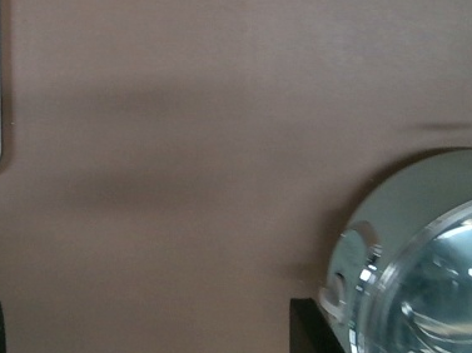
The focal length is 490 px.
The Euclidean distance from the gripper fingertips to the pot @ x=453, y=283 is 35.5 cm.
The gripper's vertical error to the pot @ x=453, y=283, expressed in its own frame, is 9.8 cm down.
